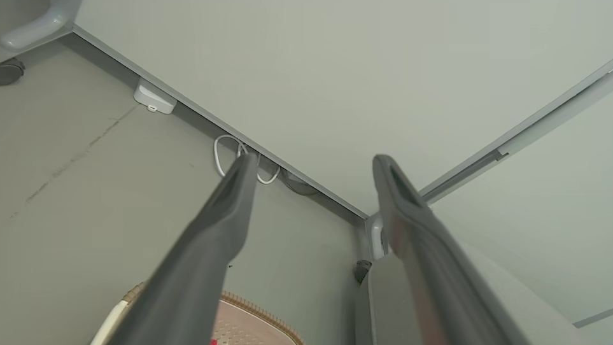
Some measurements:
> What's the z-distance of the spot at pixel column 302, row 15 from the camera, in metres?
0.605
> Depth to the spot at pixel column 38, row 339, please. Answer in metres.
0.423
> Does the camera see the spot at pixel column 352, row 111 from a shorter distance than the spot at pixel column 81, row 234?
No.
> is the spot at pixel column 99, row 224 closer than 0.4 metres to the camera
No.
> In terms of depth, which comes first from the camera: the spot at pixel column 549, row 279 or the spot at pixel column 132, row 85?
spot at pixel column 132, row 85
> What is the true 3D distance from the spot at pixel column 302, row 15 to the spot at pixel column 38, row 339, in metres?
0.660
